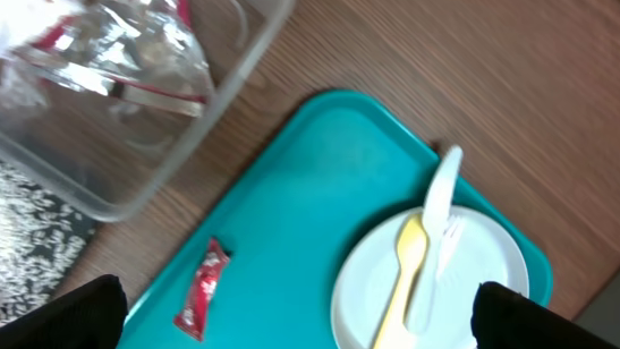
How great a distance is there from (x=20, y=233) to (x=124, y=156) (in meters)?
0.108

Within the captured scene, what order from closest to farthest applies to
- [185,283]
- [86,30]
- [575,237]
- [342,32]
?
[86,30]
[342,32]
[185,283]
[575,237]

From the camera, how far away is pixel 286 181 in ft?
1.053

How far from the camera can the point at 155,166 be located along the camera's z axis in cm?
30.7

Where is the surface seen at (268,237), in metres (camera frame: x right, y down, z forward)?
(-0.038, 0.056, 0.329)

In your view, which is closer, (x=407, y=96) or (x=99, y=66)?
(x=99, y=66)

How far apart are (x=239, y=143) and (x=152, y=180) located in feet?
0.264

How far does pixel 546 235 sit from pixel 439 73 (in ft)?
0.641

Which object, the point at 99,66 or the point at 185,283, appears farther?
the point at 185,283

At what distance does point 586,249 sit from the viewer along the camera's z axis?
375 millimetres

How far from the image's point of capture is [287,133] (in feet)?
0.988

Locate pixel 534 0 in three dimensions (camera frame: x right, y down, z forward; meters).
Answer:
(0.196, -0.152, 0.319)

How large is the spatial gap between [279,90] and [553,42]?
249 mm

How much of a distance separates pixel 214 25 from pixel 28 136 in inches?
6.89

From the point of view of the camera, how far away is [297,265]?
33.8 cm

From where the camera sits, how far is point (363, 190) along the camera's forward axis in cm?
33.1

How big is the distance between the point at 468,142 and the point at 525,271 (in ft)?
0.426

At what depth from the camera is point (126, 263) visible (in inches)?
12.60

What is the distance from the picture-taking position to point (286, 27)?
29.8 cm

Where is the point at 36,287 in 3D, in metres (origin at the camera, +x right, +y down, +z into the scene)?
(-0.236, 0.097, 0.311)

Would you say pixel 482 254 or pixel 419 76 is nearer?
pixel 419 76

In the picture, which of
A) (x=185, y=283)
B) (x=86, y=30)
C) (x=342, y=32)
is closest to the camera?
(x=86, y=30)

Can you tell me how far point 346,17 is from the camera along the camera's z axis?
303 millimetres
